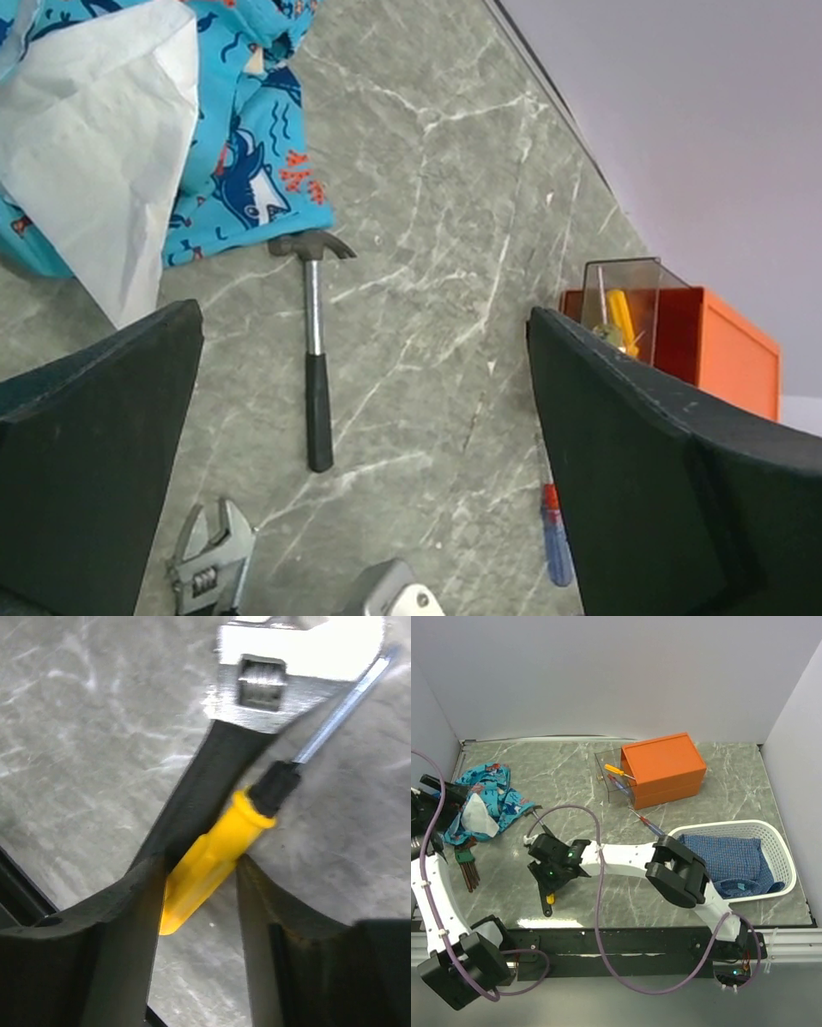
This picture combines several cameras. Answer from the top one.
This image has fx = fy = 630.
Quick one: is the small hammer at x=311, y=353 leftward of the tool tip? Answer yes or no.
yes

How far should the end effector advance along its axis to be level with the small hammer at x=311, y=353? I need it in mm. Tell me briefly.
Estimated 136 millimetres.

